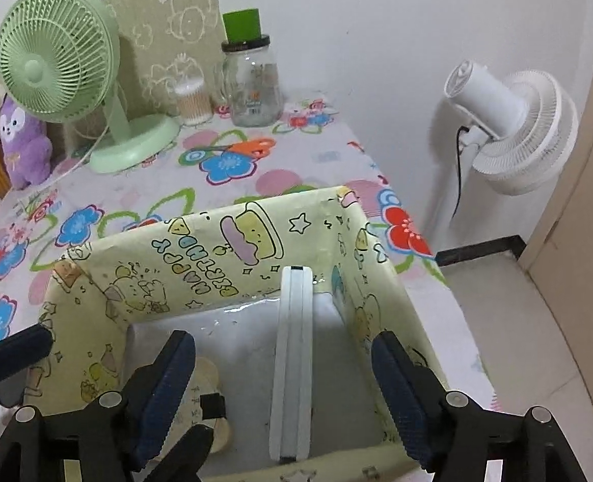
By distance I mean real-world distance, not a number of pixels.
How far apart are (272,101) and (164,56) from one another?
24.1cm

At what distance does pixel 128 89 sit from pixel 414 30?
1.893 feet

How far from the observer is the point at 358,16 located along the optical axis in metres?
0.476

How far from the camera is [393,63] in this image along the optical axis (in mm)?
553

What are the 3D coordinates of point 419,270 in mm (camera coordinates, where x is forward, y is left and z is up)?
(260, -108, -25)

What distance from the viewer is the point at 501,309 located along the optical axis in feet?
3.207

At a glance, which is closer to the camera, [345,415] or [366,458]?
[366,458]

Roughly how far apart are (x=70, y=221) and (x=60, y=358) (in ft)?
0.987

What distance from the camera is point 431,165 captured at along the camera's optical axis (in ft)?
2.476

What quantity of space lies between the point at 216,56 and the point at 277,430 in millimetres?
579

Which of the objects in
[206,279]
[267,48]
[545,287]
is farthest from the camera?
[545,287]

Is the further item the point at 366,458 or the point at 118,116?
the point at 118,116

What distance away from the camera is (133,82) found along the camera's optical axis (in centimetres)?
48.6

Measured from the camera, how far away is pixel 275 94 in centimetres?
44.5

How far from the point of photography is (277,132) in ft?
1.467

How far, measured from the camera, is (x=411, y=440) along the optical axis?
0.071 metres

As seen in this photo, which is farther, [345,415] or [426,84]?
[426,84]

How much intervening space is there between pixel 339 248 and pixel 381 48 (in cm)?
53.1

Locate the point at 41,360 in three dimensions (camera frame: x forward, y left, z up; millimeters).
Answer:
(116, 134, -62)

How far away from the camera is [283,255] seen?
0.204 meters

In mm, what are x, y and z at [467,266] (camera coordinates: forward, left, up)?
(1128, -691, -95)

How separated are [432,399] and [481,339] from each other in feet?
3.524

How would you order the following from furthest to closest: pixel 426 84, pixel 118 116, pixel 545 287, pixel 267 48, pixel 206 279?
pixel 545 287, pixel 426 84, pixel 118 116, pixel 267 48, pixel 206 279
